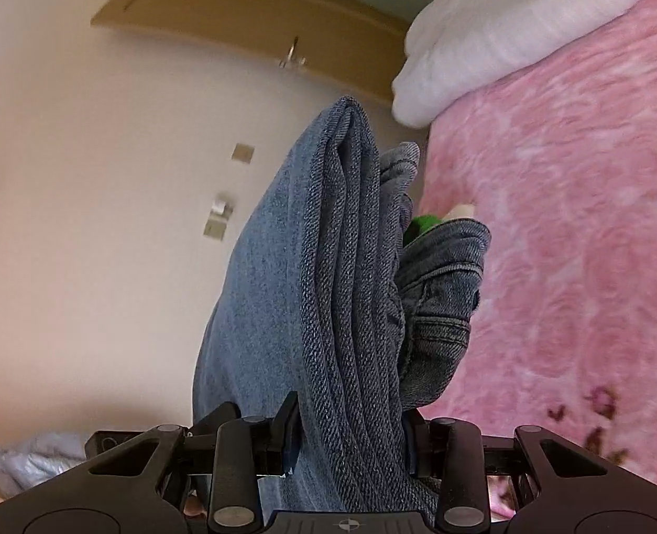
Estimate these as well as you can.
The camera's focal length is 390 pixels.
> The spot at (139, 512) — depth in m? Number only.
0.050
> depth of the pink blanket at (612, 236)
In m, please. Number only.
0.431
> Any jeans in view?
yes
